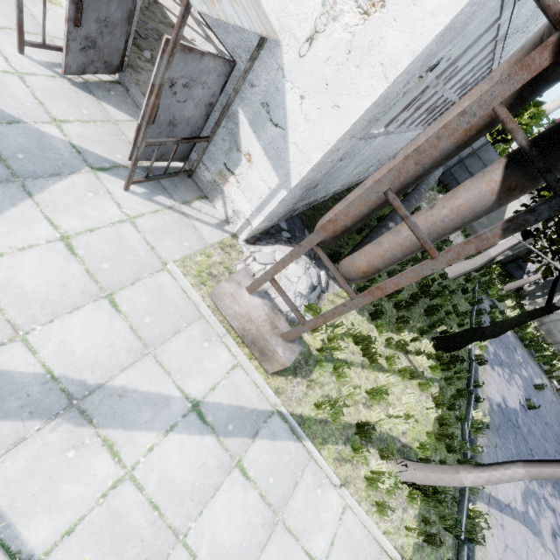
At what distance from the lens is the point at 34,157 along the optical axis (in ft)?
13.7

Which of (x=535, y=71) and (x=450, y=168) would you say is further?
(x=450, y=168)

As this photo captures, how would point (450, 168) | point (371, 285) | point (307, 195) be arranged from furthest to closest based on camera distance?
point (450, 168) > point (371, 285) > point (307, 195)

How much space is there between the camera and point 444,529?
577cm

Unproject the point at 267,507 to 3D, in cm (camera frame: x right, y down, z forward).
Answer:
(-18, 322, 397)

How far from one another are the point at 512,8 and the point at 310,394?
7067 mm

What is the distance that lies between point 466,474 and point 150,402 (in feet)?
17.7

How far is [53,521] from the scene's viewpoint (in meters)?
2.74

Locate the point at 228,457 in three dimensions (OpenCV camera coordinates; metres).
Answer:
(-0.72, 2.50, 3.95)

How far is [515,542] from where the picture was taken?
7.10m

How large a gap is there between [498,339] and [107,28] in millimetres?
17610

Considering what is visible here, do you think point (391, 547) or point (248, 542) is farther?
point (391, 547)

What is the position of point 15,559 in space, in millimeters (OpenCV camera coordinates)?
(-2376, 2510, 2514)

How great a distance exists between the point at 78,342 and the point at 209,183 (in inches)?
148

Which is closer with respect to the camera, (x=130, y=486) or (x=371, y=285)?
(x=130, y=486)

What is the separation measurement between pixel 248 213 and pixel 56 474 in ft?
15.1

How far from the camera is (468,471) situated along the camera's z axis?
4.92 meters

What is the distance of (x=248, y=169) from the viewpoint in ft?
16.8

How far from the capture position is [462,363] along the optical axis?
9.27m

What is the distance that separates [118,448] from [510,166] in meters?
5.92

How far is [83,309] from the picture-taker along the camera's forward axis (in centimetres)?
369

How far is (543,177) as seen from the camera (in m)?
2.21

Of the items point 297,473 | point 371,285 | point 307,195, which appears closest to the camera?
point 297,473
